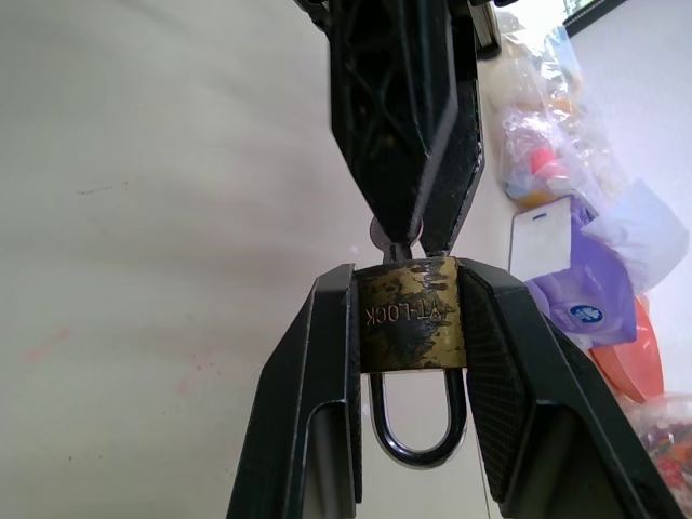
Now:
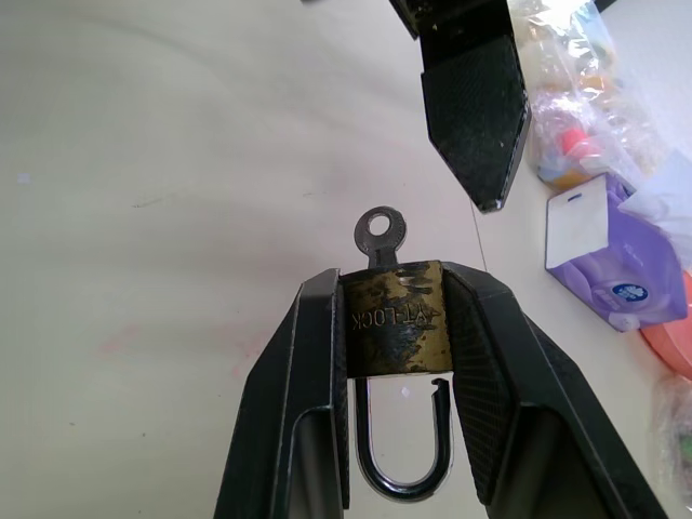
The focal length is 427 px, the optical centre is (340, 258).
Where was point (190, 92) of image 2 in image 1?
[154, 71]
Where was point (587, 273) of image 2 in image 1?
[548, 292]
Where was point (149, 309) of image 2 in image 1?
[89, 313]
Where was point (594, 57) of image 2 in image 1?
[563, 81]
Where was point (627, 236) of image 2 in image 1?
[588, 258]
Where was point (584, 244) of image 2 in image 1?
[547, 264]
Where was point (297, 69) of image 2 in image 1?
[273, 60]
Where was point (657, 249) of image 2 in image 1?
[614, 273]
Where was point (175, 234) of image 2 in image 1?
[126, 228]
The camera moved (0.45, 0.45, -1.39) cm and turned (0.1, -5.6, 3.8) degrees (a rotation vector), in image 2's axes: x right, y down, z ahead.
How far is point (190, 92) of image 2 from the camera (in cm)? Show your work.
In image 1: (154, 71)
Lens distortion: small
Without the rotation = (154, 71) rotated by (-0.1, 5.6, -3.8) degrees = (191, 90)
Disparity in y = 90 - 92 = -2 px, too small to triangulate
Depth by eye: about 22.9 cm
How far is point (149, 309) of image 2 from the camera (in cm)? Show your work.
In image 1: (89, 313)
Lens distortion: small
Without the rotation = (89, 313) rotated by (-0.1, 5.6, -3.8) degrees = (146, 325)
Disparity in y = 325 - 309 = 16 px
Pixels from centre = 325 - 258 = 67 px
Depth = (focal length * move down - pixels from centre * move ahead) / disparity = (427 * 0.45 - 67 * (-1.39)) / 16 = (192.15 - (-93.13)) / 16 = 285.28 / 16 = 17.8 cm
